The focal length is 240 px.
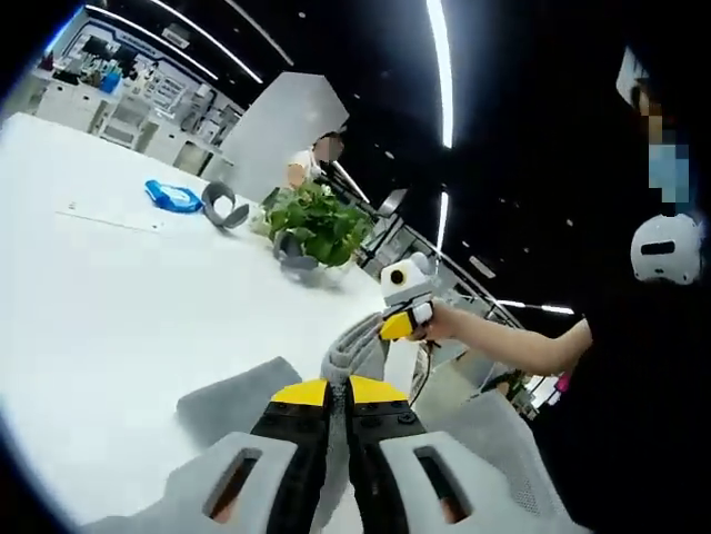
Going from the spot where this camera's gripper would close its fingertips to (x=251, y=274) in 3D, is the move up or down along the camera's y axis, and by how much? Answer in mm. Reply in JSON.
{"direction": "up", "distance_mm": 42}

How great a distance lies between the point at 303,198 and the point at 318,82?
323.6 cm

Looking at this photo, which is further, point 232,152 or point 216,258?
point 232,152

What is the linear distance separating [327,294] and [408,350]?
1.233ft

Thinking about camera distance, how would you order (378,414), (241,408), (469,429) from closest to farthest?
(378,414) < (241,408) < (469,429)

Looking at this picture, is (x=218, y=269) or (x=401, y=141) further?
(x=401, y=141)

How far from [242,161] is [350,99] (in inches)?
80.04

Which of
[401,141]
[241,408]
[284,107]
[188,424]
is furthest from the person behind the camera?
[401,141]

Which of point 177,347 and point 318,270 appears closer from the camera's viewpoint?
point 177,347

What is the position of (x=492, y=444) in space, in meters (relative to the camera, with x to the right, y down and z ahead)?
(0.214, 0.254, 0.222)

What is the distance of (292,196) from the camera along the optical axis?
81.2 centimetres

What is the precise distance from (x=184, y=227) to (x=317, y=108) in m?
3.57

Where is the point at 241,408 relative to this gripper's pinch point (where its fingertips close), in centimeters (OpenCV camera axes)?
(-11.3, 10.1, 8.3)

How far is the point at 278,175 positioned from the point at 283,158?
0.28 meters

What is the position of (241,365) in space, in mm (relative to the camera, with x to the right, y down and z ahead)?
(-137, 123, 267)

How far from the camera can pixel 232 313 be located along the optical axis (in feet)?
1.14

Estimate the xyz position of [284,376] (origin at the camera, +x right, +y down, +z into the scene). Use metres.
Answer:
(-0.087, 0.149, 0.300)

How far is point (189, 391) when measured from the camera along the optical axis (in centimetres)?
17.6

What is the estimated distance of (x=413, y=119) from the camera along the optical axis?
9.172 ft

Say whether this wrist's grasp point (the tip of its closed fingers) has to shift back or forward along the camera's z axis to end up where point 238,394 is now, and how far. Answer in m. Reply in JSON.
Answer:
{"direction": "forward", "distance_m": 0.097}

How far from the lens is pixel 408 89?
2.26m

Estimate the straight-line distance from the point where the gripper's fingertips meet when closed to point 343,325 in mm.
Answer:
524

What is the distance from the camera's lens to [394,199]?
7.232 ft

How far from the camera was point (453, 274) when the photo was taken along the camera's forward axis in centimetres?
591.3

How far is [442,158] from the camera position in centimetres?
321.0

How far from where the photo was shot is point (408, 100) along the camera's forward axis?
2.48m

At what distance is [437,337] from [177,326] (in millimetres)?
407
